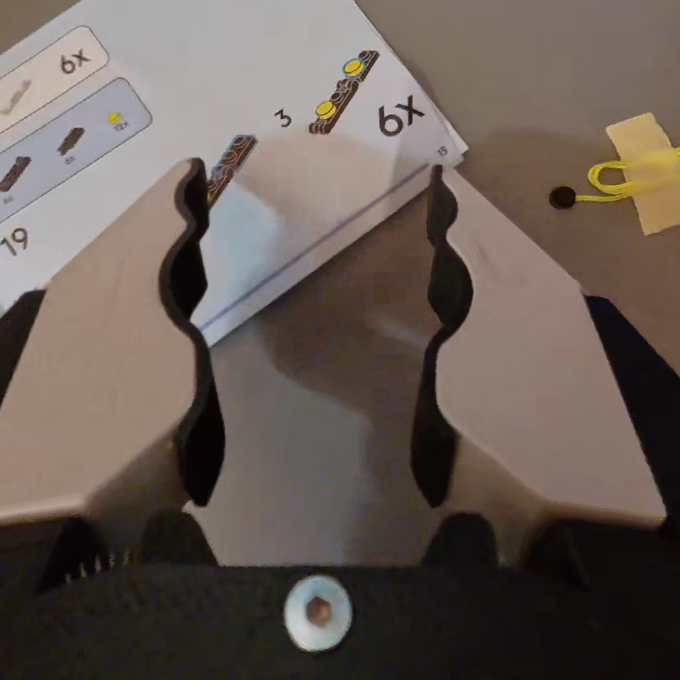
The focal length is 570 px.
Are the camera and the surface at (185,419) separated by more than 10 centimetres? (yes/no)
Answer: No
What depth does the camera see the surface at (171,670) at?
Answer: 5 centimetres
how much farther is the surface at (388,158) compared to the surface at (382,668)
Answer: 11 centimetres
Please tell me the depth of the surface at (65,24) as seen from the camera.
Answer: 15 centimetres
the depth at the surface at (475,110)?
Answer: 16 centimetres
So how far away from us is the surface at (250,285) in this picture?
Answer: 16 centimetres
